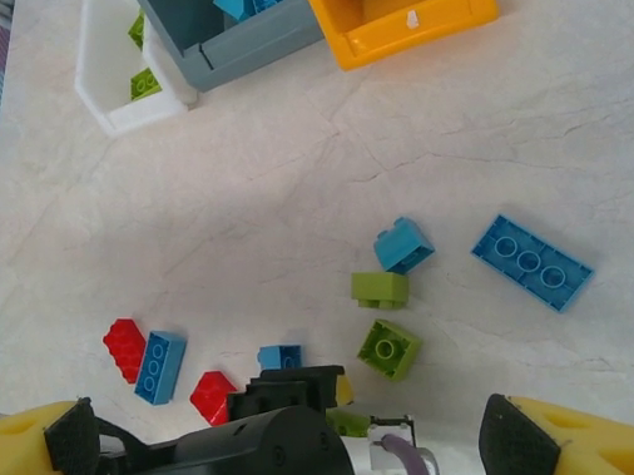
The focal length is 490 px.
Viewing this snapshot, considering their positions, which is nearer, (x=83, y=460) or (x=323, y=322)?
(x=83, y=460)

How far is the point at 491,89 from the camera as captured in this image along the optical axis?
363 millimetres

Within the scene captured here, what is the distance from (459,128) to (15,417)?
348mm

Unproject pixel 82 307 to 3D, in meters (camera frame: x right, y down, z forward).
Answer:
(-0.279, 0.084, 0.565)

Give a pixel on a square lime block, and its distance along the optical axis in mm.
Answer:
(389, 349), 355 mm

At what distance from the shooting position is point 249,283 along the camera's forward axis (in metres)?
0.44

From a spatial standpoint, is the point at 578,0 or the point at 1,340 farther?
the point at 1,340

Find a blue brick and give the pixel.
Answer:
[404, 243]

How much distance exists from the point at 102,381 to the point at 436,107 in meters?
0.44

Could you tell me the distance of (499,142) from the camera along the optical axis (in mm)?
354

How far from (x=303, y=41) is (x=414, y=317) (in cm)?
24.6

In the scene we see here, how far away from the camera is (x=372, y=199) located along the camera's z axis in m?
0.40

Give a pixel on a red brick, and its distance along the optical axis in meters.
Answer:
(123, 347), 0.489 meters

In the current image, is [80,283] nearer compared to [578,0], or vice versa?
[578,0]

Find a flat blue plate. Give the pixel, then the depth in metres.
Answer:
(533, 262), 0.311 metres

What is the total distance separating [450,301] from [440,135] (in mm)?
123

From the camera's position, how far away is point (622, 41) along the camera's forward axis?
0.33m

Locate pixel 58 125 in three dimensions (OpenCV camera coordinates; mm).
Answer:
(-363, -157, 663)

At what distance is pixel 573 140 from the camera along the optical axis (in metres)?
0.33

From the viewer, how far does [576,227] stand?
1.052 feet

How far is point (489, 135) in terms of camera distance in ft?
1.18
